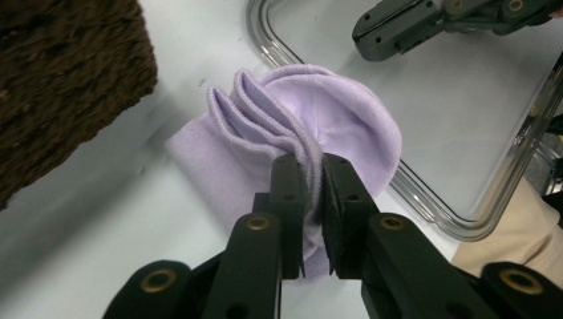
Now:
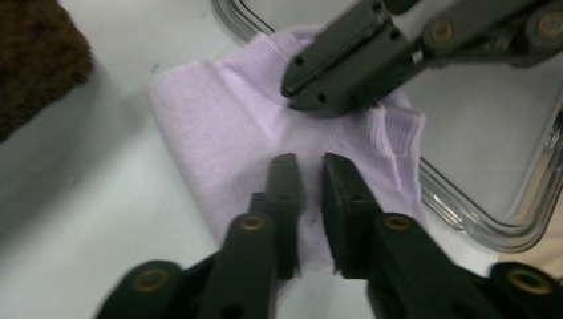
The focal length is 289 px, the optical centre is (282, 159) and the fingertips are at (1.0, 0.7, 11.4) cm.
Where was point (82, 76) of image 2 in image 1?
[150, 88]
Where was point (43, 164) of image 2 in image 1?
[118, 157]
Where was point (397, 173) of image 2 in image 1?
[384, 173]
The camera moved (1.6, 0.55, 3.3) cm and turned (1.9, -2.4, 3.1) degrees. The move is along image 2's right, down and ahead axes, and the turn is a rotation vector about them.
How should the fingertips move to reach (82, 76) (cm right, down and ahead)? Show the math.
Same point in image 1: (150, 88)
Lens distortion: small
Corrected for the turn = (150, 88) rotated by (-1.9, 2.4, -3.1) degrees = (162, 106)
Shift in x = 162 - 82 = 80 px
Pixels from centre = 162 - 282 = -120 px
Depth = (focal length × move right - pixels from centre × move ahead) / shift = (289 × 1.6 - (-120) × 3.3) / 80 = (462.4 - (-396)) / 80 = 858.4 / 80 = 10.7 cm
Right of the camera = (x - centre x) × depth / focal length = (82 - 282) × 10.7 / 289 = -7.4 cm
Down from the camera = (y - centre y) × depth / focal length = (76 - 159) × 10.7 / 289 = -3.1 cm
From the fingertips = (right, down, depth) - fingertips = (-7.4, -3.1, 10.7) - (1.0, 0.7, 11.4) = (-8.4, -3.8, -0.7) cm
If I closed now, would that point be between the fingertips? no
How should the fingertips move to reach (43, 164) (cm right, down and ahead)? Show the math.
Same point in image 1: (118, 157)
Lens distortion: small
Corrected for the turn = (118, 157) rotated by (-1.9, 2.4, -3.1) degrees = (134, 175)
Shift in x = 134 - 43 = 91 px
Pixels from centre = 134 - 282 = -148 px
Depth = (focal length × move right - pixels from centre × move ahead) / shift = (289 × 1.6 - (-148) × 3.3) / 91 = (462.4 - (-488.4)) / 91 = 950.8 / 91 = 10.4 cm
Right of the camera = (x - centre x) × depth / focal length = (43 - 282) × 10.4 / 289 = -8.6 cm
Down from the camera = (y - centre y) × depth / focal length = (164 - 159) × 10.4 / 289 = 0.2 cm
From the fingertips = (right, down, depth) - fingertips = (-8.6, 0.2, 10.4) - (1.0, 0.7, 11.4) = (-9.6, -0.5, -1.0) cm
If I closed now, would that point be between the fingertips? no
